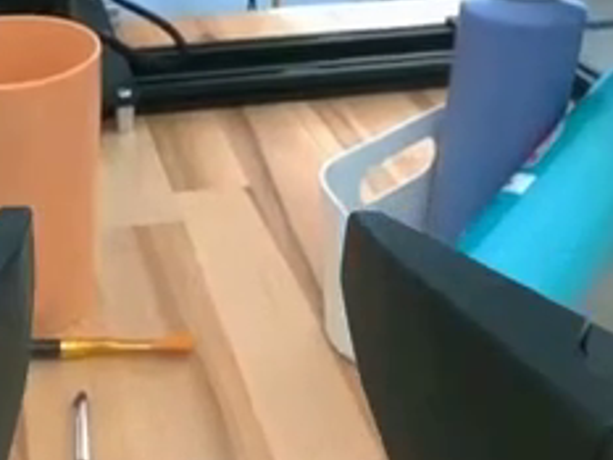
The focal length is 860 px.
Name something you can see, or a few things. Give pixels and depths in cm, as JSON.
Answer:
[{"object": "blue bottle", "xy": [516, 74], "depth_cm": 35.9}]

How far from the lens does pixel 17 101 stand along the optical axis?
0.30 meters

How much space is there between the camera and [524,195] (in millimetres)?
346

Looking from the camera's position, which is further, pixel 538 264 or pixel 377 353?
pixel 538 264

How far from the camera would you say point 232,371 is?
1.233ft

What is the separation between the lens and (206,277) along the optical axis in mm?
428

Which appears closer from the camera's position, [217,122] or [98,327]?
[98,327]

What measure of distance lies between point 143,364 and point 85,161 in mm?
95

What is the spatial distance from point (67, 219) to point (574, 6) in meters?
0.22

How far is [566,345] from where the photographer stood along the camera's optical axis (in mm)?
77

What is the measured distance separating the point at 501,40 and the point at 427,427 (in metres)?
0.29

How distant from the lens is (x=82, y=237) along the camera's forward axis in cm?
36.0

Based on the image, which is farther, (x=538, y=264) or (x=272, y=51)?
(x=272, y=51)

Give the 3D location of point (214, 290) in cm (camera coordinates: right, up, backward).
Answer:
(-4.6, -2.9, -42.1)

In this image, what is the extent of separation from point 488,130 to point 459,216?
0.04 metres

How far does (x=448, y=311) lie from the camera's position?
83 mm

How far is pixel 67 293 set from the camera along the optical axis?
0.37m

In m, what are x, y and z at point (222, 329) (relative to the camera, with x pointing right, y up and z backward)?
(-0.040, -0.046, -0.398)
